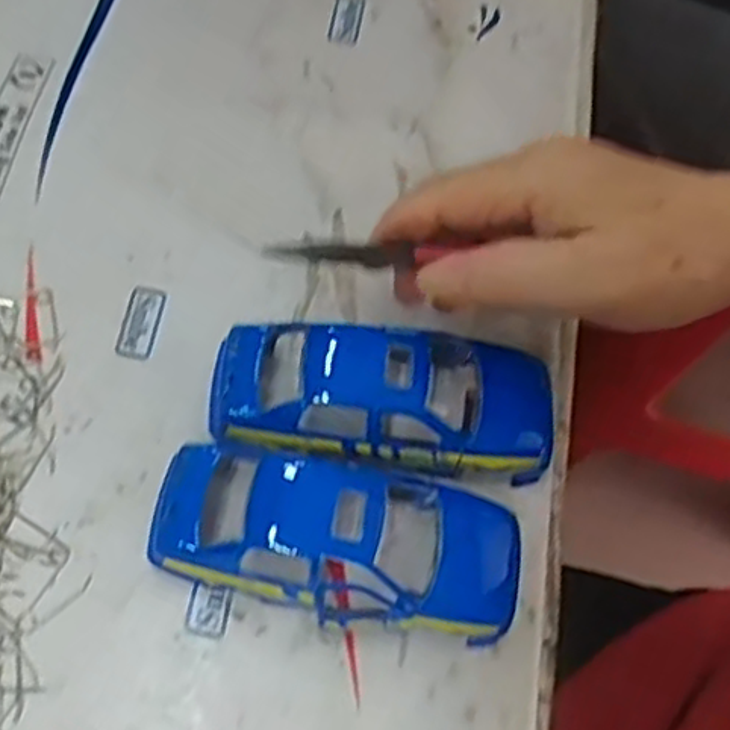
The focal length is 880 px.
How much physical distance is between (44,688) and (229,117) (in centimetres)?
26.5

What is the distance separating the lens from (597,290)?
0.29 metres

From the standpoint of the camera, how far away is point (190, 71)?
43.2cm

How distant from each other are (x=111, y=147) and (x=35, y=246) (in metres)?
0.06

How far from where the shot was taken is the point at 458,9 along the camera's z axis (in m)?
0.47

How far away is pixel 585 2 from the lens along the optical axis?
1.571ft

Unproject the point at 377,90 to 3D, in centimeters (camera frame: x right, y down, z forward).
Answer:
(0.5, -13.2, 43.5)

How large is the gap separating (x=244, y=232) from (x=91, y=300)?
0.07 m

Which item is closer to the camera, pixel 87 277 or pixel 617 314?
pixel 617 314

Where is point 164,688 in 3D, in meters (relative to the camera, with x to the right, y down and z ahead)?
(-0.070, 0.113, 0.299)

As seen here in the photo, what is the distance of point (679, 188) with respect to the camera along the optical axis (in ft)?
0.97

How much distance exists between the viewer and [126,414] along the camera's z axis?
34.6 centimetres

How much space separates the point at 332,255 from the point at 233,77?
0.15 m

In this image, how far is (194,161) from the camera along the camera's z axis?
400 millimetres

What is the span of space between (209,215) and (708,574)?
0.93 m

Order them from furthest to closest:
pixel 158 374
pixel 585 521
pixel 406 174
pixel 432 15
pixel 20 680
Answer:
pixel 585 521 → pixel 432 15 → pixel 406 174 → pixel 158 374 → pixel 20 680

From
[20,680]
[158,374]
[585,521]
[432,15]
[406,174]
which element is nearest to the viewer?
[20,680]

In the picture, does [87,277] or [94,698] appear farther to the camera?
[87,277]

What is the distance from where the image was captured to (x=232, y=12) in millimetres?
452

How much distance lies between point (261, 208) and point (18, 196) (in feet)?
0.36

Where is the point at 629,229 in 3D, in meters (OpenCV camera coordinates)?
(0.081, -0.042, 0.288)

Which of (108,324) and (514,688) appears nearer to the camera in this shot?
(514,688)

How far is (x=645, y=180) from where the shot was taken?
0.30 meters
